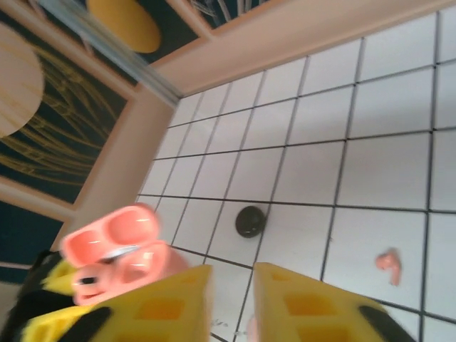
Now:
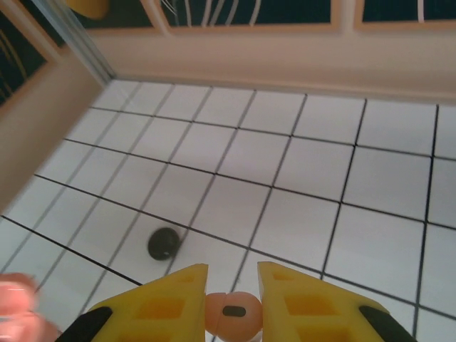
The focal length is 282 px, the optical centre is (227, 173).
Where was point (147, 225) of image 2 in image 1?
[232, 210]
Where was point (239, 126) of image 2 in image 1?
[299, 95]
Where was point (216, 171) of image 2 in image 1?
[286, 143]
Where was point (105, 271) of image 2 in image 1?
[205, 258]
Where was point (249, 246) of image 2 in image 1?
[334, 204]
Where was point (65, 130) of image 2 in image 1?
[154, 153]
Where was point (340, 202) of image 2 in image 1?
[432, 130]
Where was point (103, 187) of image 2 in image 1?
[190, 188]
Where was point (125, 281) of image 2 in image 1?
[223, 263]
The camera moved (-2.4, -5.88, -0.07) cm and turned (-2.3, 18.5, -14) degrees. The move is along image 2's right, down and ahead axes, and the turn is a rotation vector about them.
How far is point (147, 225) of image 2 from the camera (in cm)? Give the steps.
Same point in image 1: (232, 210)
Lens distortion: small
Corrected for the turn = (232, 210) rotated by (2.3, -18.5, 14) degrees = (131, 189)
Parallax in y = 189 - 225 = -36 px
Pixels from centre = 189 - 173 = 16 px
Depth = (focal length * move down - pixels from centre * move ahead) / parallax = (282 * (-5.88) - 16 * (-0.07)) / (-36) = (-1658.16 - (-1.12)) / (-36) = -1657.04 / (-36) = 46.0 cm
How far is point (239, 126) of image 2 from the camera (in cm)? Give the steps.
Same point in image 1: (299, 95)
Lens distortion: small
Corrected for the turn = (299, 95) rotated by (2.3, -18.5, 14) degrees = (225, 94)
Parallax in y = 94 - 126 = -32 px
Pixels from centre = 94 - 173 = -79 px
Depth = (focal length * move down - pixels from centre * move ahead) / parallax = (282 * (-5.88) - (-79) * (-0.07)) / (-32) = (-1658.16 - 5.53) / (-32) = -1663.69 / (-32) = 52.0 cm
